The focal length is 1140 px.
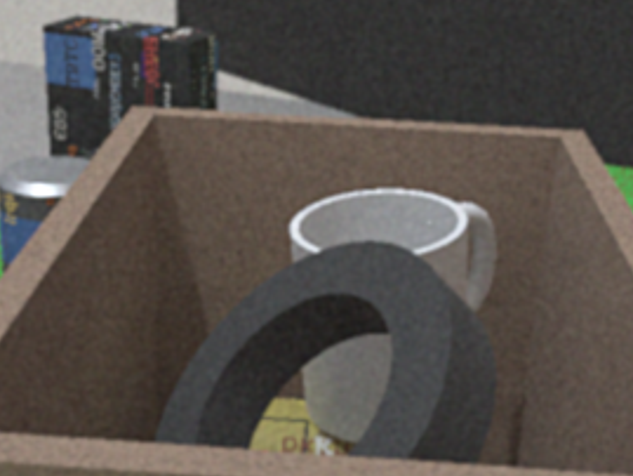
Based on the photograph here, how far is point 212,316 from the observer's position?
0.539 meters

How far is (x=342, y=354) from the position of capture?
0.431 metres

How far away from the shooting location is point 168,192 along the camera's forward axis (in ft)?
1.701

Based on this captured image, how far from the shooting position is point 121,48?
0.605 m

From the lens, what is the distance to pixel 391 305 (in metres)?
0.338

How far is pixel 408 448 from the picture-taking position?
11.69 inches

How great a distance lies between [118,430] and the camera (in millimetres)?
457

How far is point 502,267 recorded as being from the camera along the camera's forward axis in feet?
1.719

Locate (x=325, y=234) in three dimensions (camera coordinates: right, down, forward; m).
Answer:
(0.004, -0.001, 0.468)

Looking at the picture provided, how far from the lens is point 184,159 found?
513mm
